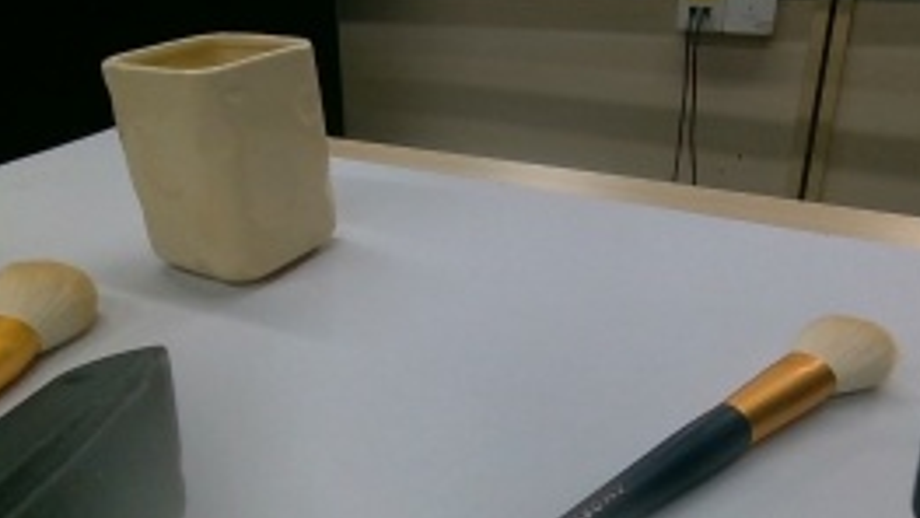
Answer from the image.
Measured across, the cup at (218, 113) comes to 3.8 inches.
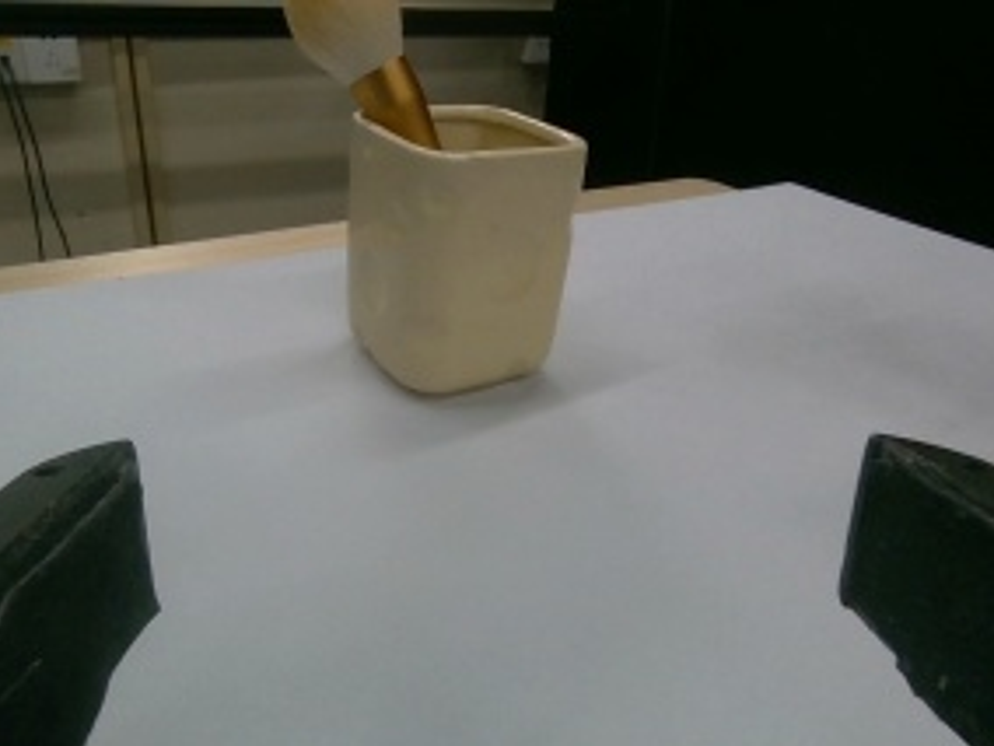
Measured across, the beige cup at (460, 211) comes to 3.7 inches.
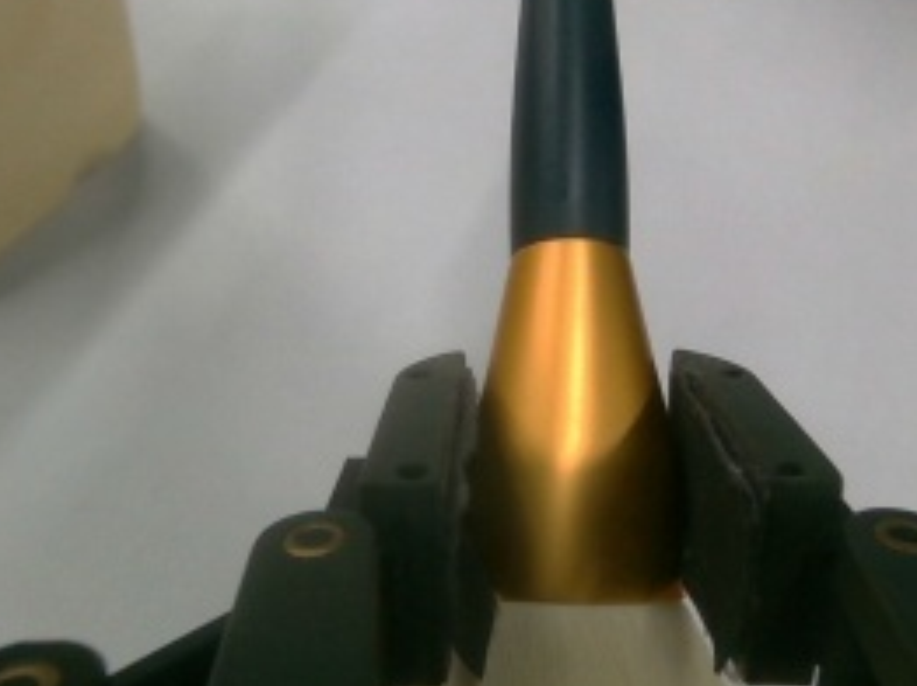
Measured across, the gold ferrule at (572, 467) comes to 0.8 inches.
